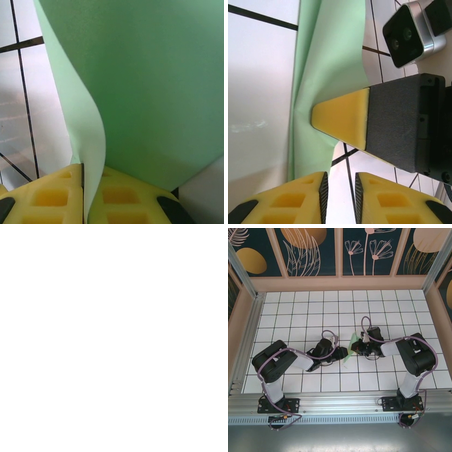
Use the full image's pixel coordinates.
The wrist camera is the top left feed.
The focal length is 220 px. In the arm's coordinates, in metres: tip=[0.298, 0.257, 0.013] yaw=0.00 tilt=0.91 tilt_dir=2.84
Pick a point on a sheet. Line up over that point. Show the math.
Sheet: pixel (168, 61)
Spot straight below the gripper: (93, 171)
Error right in the image ≈ 0.033 m
Error up in the image ≈ 0.050 m
Image right, in the arm's axes = (cos(yaw), sin(yaw)) = (cos(0.00), sin(0.00)) = (1.000, 0.000)
Image up, in the arm's axes = (-sin(yaw), cos(yaw)) = (0.000, 1.000)
Move = error right × image right + error up × image up = 0.033 × (1.000, 0.000) + 0.050 × (0.000, 1.000) = (0.033, 0.050) m
Goal = tip + move = (0.298, 0.257) + (0.033, 0.050) = (0.331, 0.307) m
Length of the move = √(0.033² + 0.050²) = 0.060 m
Already lined up (within 0.02 m)? 0.060 ≥ 0.02, so no
